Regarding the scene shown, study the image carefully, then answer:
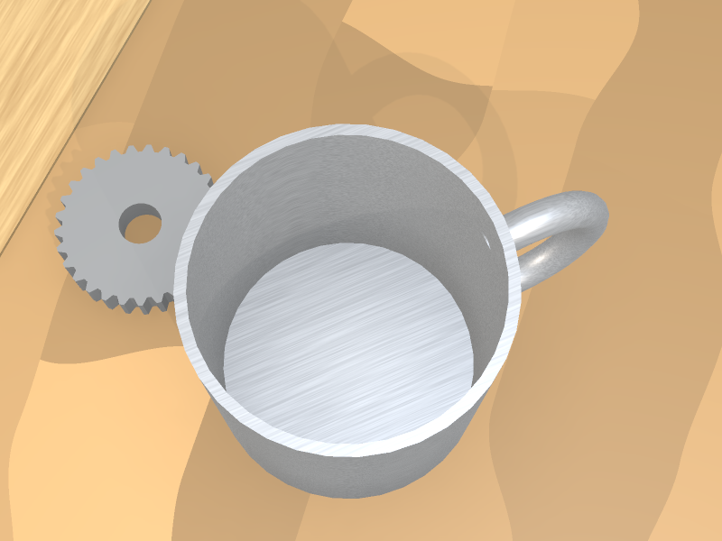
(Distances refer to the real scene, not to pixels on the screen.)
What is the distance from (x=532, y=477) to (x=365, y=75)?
0.144 m

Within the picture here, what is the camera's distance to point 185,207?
365 millimetres

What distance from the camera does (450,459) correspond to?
0.353 meters

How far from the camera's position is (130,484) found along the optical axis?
0.350 meters

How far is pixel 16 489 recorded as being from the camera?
0.349 m

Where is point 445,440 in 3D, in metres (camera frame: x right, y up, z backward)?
(0.022, -0.043, -0.295)

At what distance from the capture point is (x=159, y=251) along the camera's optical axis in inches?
14.21

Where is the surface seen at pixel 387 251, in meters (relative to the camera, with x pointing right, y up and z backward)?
(0.008, 0.006, -0.368)

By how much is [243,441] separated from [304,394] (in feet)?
0.136

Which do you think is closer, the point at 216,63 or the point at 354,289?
the point at 354,289

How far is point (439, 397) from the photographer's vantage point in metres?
0.354

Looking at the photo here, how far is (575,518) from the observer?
34.8cm

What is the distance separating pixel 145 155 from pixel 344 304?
3.14 inches

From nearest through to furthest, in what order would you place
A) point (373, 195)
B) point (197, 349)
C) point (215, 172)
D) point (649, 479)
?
point (197, 349), point (373, 195), point (649, 479), point (215, 172)

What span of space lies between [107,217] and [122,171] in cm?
1.6

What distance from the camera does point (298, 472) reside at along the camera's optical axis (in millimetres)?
308

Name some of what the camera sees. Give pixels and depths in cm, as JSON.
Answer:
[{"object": "mug", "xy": [360, 301], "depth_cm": 36.3}]

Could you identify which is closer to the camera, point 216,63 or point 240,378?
point 240,378
